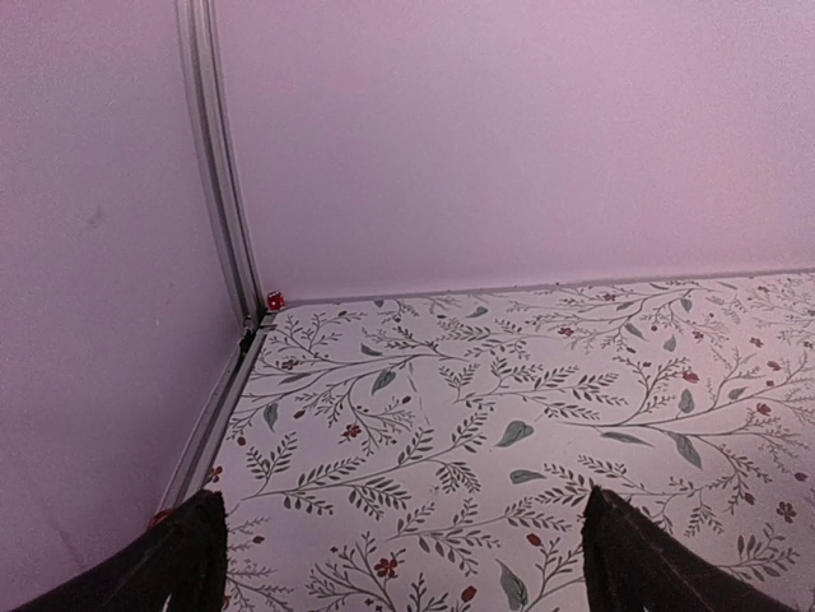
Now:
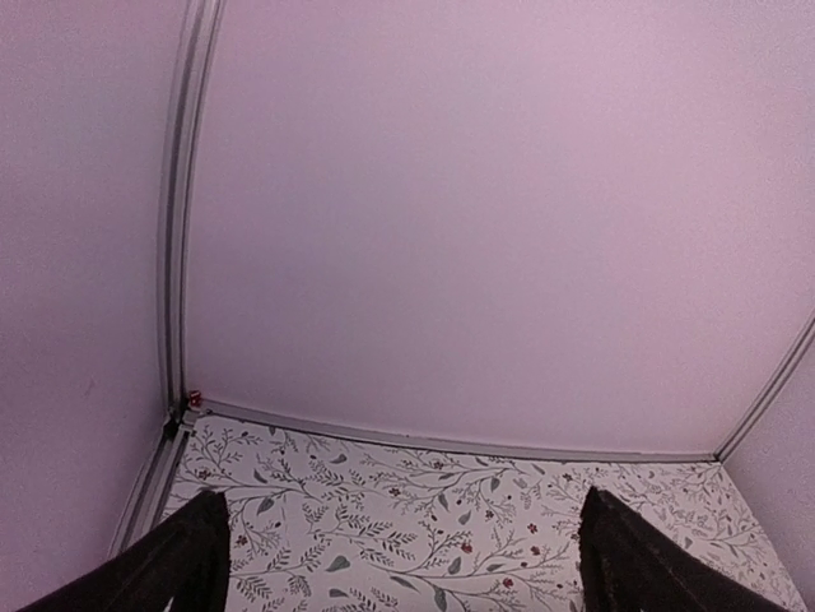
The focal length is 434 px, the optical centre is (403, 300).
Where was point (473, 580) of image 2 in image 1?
[718, 414]
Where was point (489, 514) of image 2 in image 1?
[698, 335]
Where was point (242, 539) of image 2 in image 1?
[352, 429]
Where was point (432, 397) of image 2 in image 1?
[572, 211]
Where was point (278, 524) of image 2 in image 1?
[407, 399]
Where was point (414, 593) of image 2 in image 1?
[645, 449]
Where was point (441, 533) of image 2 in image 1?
[649, 366]
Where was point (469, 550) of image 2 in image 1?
[694, 378]
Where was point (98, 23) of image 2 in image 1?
out of view
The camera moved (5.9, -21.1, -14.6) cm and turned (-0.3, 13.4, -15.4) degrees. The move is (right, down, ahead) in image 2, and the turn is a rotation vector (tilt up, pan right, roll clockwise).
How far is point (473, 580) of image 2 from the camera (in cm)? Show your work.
Same point in image 1: (718, 414)
Lens distortion: too large to triangulate
Depth by eye ≈ 46.5 cm
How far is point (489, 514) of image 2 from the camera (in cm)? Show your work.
Same point in image 1: (698, 335)
Lens distortion: too large to triangulate
Depth by eye ≈ 56.8 cm
